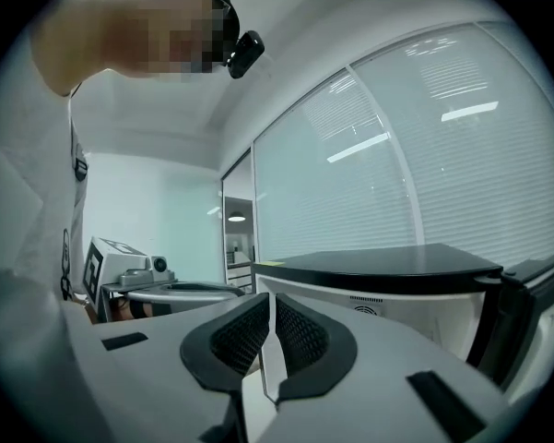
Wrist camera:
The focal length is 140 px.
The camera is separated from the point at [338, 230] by 0.71 metres.
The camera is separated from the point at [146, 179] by 1.37 metres.
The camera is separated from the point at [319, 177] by 0.80 metres.
